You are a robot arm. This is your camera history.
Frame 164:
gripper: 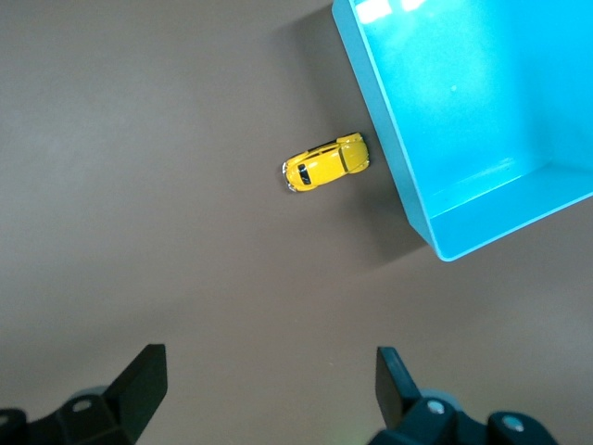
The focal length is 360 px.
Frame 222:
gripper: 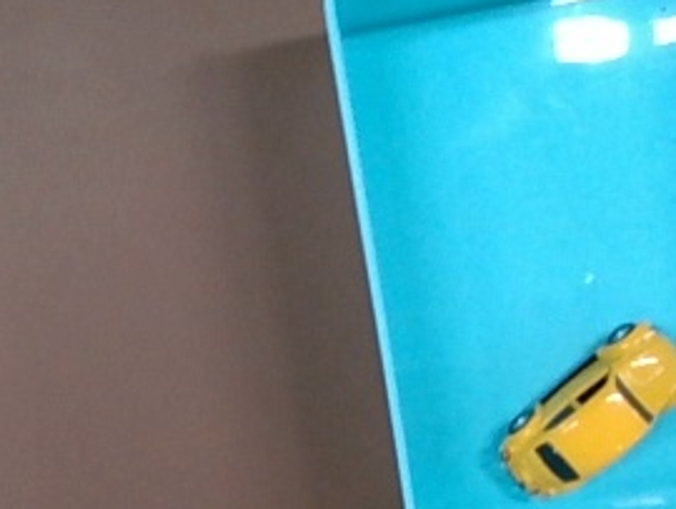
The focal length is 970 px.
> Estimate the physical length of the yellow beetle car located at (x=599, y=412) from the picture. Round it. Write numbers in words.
Eleven centimetres.
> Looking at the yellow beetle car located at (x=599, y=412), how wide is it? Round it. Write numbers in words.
Five centimetres.
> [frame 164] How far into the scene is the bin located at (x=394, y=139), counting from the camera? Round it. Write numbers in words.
Thirty-eight centimetres.
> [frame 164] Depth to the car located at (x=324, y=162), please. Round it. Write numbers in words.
Forty-four centimetres.
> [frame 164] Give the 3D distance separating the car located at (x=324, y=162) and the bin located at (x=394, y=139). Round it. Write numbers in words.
Nine centimetres.
